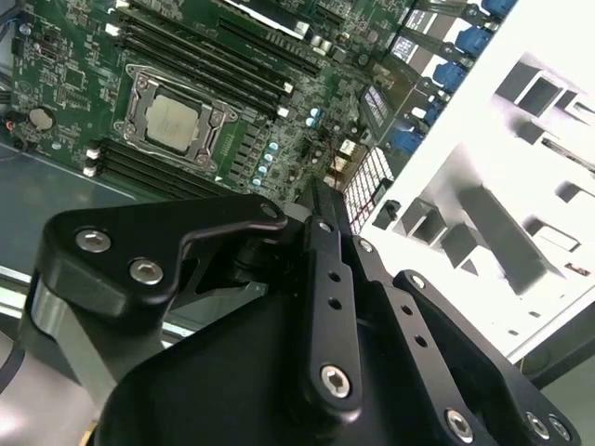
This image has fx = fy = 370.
> What's the camera's distance to pixel (180, 108)? I need it in mm. Roughly is fine. Tell me briefly.
Close to 326 mm.
> Say how far pixel (566, 399) is from pixel (180, 108). I need it in mm. Roughly is fine. Answer in a sentence.
That's roughly 2207 mm.
> Distance from camera to pixel (197, 75): does it exceed 100 mm? Write 1 for yes and 0 for no.
1
